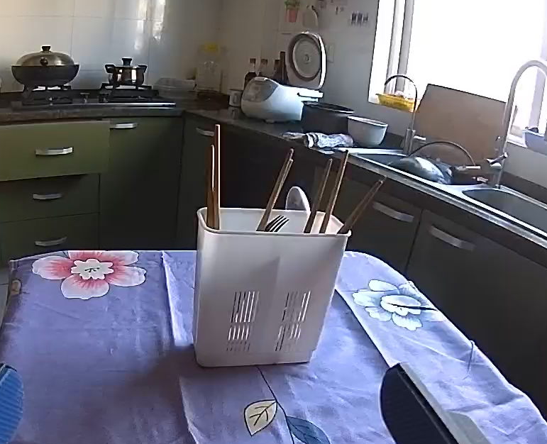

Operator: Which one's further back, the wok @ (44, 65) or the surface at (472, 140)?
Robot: The wok @ (44, 65).
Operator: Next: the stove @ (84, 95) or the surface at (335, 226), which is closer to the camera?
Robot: The surface at (335, 226).
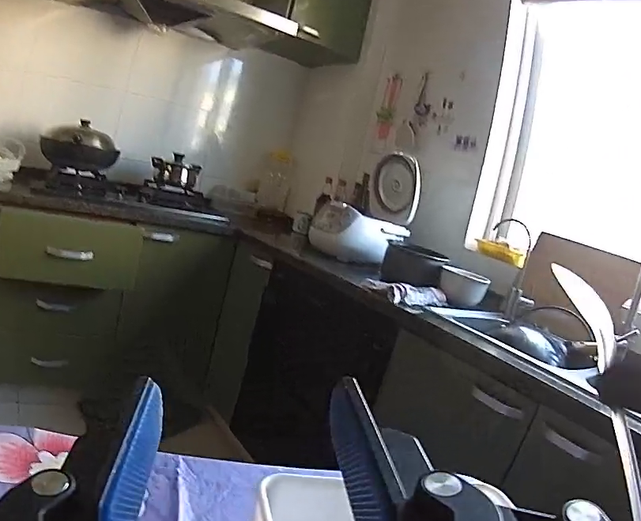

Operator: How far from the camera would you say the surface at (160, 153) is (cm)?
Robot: 209 centimeters.
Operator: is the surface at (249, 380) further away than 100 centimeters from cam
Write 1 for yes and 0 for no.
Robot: 1
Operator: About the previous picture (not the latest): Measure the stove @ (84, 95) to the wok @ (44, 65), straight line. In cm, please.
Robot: 24 centimeters.
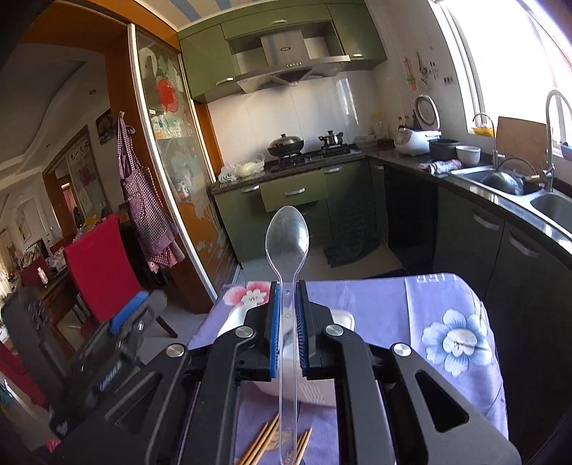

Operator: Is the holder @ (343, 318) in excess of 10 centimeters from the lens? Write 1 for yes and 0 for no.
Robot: 1
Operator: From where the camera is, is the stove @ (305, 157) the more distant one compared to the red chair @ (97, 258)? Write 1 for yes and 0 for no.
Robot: 1
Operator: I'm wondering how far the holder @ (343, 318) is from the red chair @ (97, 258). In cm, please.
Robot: 119 centimeters.
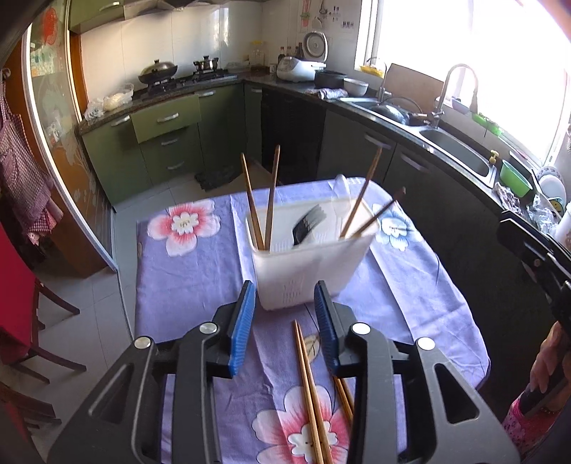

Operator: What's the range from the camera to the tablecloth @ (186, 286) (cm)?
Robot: 34 centimeters.
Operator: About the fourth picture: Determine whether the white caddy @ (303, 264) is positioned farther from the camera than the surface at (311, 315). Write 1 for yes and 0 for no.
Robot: 0
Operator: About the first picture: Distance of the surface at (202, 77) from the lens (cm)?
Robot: 245 centimeters.
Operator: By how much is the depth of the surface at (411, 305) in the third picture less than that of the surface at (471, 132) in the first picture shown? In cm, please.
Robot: 104 centimeters.
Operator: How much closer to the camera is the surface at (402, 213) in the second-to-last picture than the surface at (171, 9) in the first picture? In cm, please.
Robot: 105 centimeters.
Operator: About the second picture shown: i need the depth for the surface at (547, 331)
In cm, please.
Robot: 123 centimeters.
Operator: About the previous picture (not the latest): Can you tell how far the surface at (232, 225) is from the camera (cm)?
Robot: 181 centimeters.
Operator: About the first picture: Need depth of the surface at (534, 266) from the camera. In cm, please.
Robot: 79 centimeters.
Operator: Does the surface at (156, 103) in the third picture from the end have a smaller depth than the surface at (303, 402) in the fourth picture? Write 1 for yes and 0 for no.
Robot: 0
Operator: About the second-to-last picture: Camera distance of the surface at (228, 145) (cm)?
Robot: 202 centimeters.
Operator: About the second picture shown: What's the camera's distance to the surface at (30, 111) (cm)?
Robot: 170 centimeters.
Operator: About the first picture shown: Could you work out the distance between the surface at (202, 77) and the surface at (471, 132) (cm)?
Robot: 161 centimeters.
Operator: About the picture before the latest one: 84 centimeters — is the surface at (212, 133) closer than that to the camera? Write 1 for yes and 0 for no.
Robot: 0
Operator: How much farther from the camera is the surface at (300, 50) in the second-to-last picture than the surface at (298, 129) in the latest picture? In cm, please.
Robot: 21 centimeters.
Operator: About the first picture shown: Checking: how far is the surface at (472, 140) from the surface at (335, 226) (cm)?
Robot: 117 centimeters.
